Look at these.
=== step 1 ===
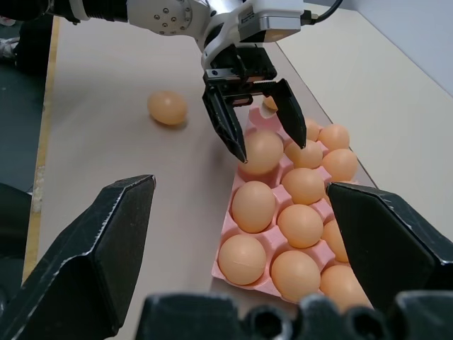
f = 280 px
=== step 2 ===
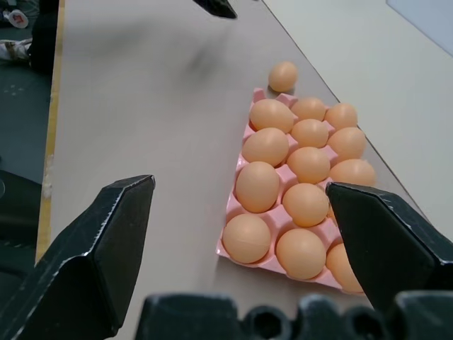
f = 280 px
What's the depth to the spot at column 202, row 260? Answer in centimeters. 23.9 centimetres.
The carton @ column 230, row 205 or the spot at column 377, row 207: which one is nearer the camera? The spot at column 377, row 207.
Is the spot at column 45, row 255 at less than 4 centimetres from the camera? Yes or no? No.
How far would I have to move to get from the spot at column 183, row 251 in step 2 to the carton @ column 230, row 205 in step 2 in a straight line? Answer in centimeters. 5.6 centimetres.
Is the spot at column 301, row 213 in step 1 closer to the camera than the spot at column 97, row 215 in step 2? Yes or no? No.
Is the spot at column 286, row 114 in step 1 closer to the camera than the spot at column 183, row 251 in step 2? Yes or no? No.
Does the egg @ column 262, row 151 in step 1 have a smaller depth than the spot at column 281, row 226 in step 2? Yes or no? No.
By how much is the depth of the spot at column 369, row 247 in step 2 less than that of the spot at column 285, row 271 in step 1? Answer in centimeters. 14.2 centimetres.
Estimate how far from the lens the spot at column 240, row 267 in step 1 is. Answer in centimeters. 21.1 centimetres.
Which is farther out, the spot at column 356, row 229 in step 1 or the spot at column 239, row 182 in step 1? The spot at column 239, row 182 in step 1.
